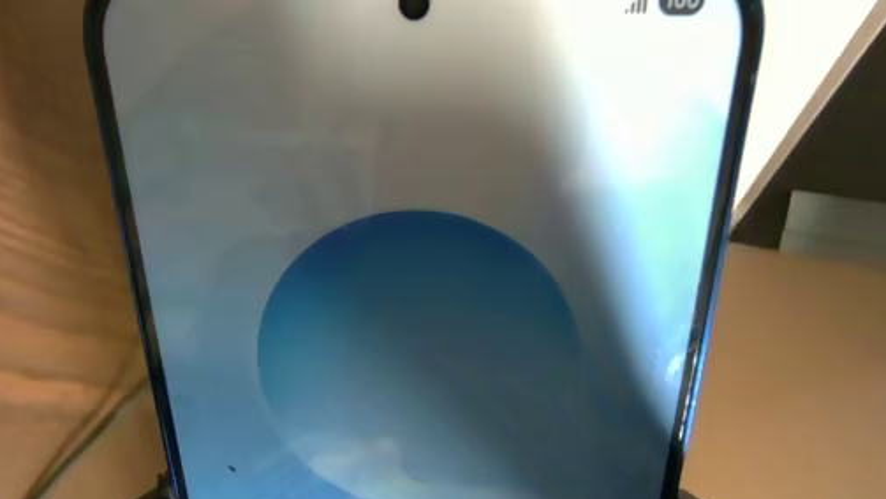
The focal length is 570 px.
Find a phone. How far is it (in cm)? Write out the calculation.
Location: (423, 177)
Endpoints: (140, 317), (708, 317)
Size in the image = 708 - 140 = 568 px
True size ~ 7.3 cm
Depth = focal length * true size / size in the image = 570 * 7.3 / 568 = 7.3 cm
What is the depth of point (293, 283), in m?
0.07
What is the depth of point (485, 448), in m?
0.08
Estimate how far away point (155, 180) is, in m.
0.07
